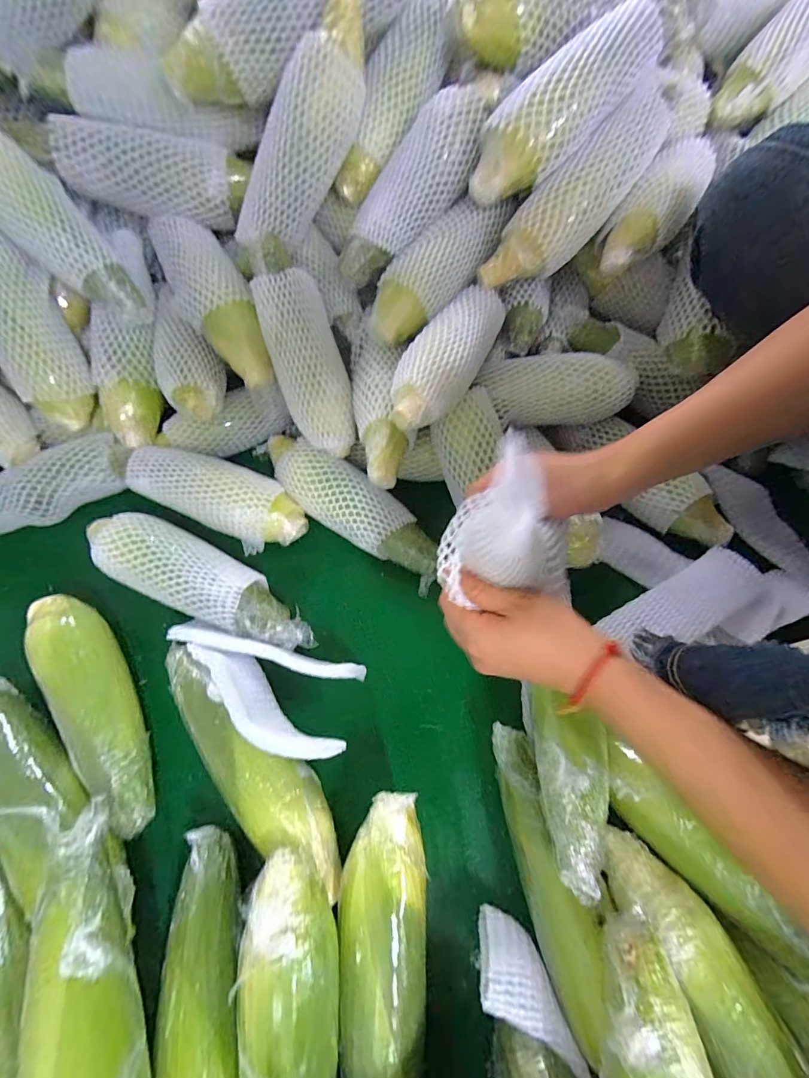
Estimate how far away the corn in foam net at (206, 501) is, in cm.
48.4
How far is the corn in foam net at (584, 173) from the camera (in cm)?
43.3
